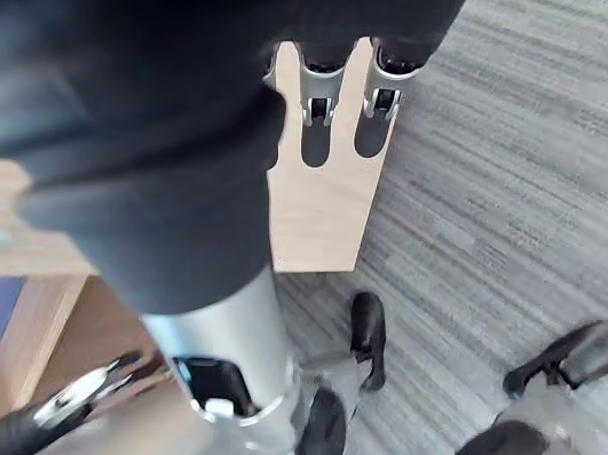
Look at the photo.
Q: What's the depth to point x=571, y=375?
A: 528 mm.
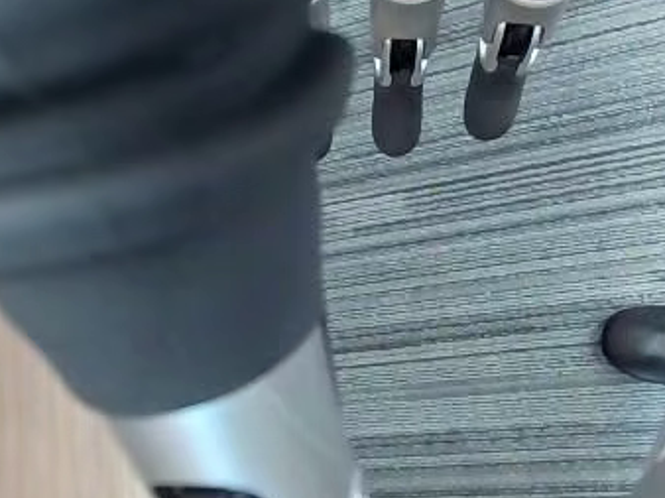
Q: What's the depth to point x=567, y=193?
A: 582 mm.
